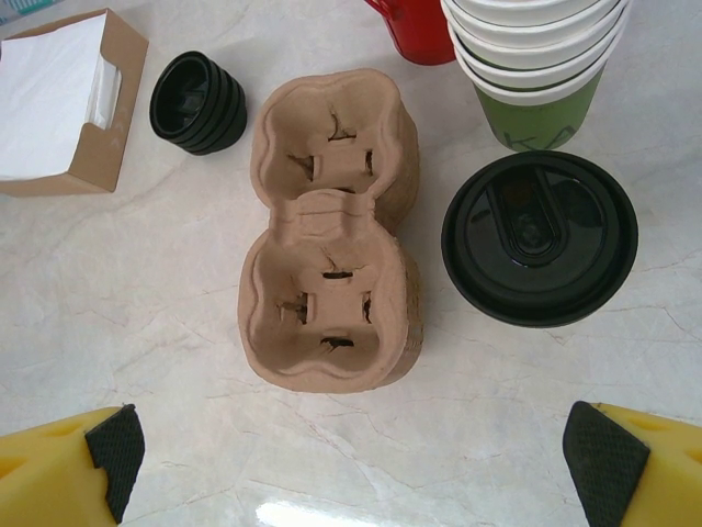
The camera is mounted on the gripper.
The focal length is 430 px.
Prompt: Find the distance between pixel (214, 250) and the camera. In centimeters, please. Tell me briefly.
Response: Looking through the camera, pixel (214, 250) is about 43.2 centimeters away.

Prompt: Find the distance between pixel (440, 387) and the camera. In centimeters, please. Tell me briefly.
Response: Looking through the camera, pixel (440, 387) is about 31.8 centimeters away.

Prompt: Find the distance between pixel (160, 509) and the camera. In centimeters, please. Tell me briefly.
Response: Looking through the camera, pixel (160, 509) is about 39.3 centimeters away.

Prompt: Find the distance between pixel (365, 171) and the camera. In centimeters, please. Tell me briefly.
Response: Looking through the camera, pixel (365, 171) is about 31.4 centimeters away.

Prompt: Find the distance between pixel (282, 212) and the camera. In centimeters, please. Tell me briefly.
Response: Looking through the camera, pixel (282, 212) is about 28.7 centimeters away.

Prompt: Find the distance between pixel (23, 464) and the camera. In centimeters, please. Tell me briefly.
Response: Looking through the camera, pixel (23, 464) is about 6.6 centimeters away.

